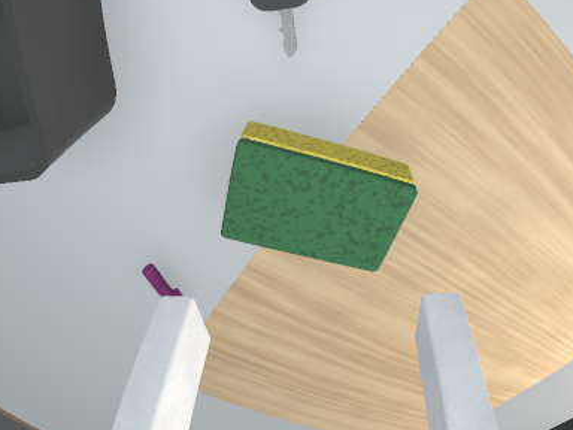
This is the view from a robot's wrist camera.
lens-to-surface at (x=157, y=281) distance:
0.246 metres
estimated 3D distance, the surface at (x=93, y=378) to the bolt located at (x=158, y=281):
0.226 metres
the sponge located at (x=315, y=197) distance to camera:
0.178 metres
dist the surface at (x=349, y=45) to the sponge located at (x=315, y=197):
0.071 metres
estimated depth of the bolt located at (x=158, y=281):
0.247 metres
